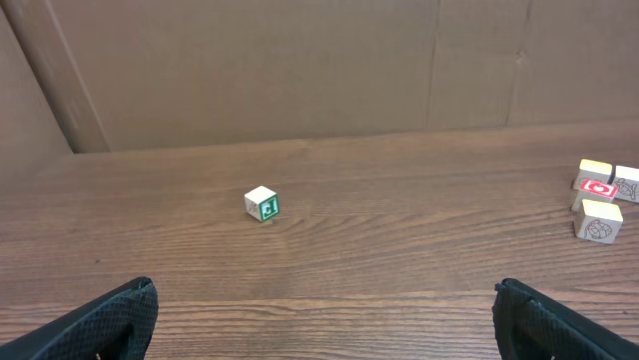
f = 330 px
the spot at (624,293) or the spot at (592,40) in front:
spot at (624,293)
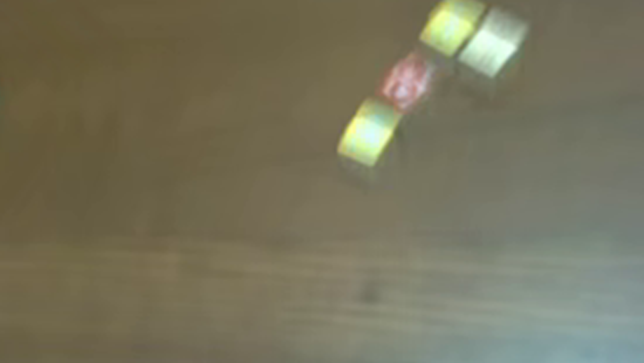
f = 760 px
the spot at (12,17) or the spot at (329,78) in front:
spot at (329,78)
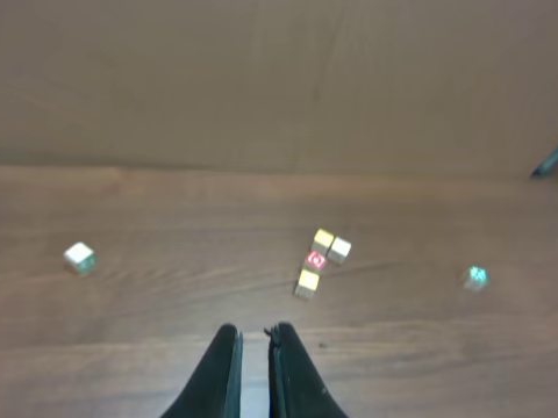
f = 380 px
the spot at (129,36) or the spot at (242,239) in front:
spot at (129,36)
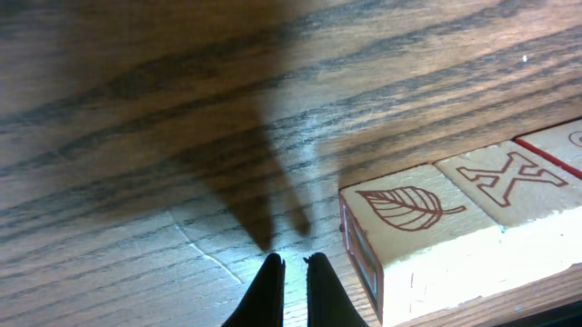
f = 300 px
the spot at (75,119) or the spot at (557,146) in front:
spot at (75,119)
